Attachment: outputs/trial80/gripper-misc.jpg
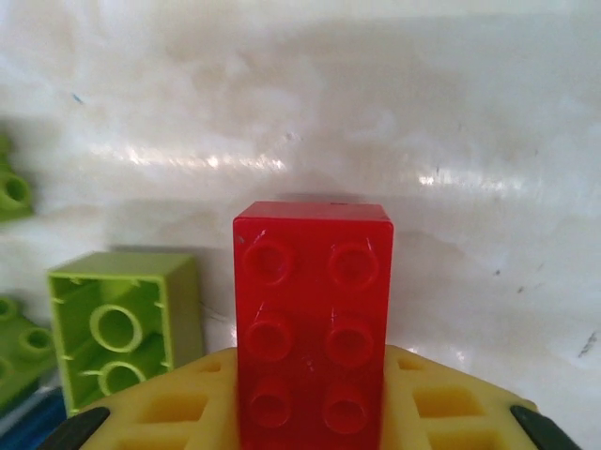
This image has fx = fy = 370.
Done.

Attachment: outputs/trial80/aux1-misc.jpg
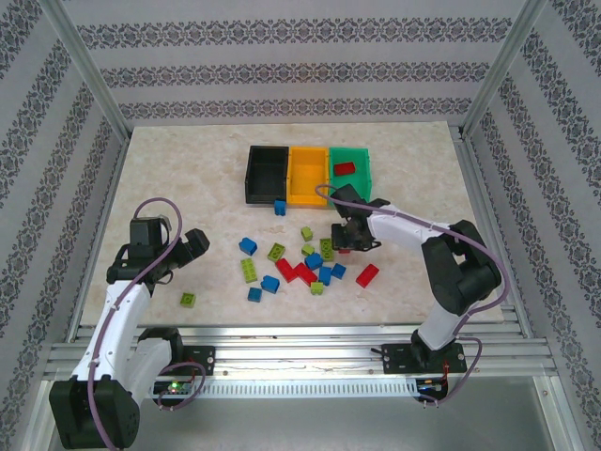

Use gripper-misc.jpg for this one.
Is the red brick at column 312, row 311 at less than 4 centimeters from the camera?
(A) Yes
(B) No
B

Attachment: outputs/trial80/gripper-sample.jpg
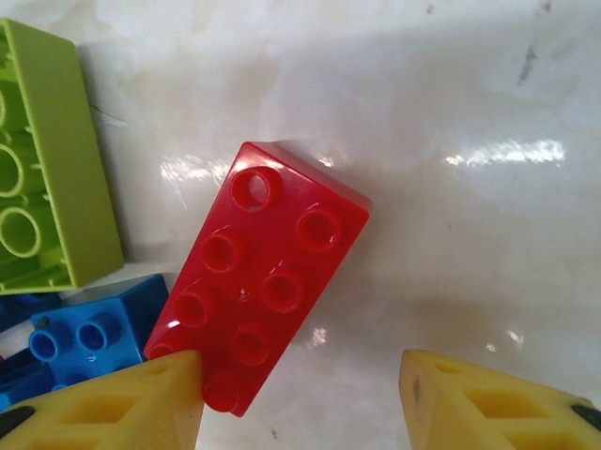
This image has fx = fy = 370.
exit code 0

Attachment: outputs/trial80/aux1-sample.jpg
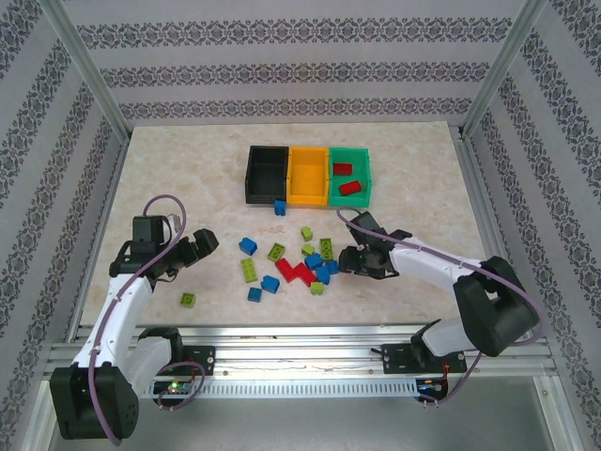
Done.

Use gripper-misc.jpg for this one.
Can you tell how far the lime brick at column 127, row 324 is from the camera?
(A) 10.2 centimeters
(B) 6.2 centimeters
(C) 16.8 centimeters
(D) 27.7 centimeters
A

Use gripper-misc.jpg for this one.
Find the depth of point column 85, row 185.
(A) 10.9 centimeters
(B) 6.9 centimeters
A

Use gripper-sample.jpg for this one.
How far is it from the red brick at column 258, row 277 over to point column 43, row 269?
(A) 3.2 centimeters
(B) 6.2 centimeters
B

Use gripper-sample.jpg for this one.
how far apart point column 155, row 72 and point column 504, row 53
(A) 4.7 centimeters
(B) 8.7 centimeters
B

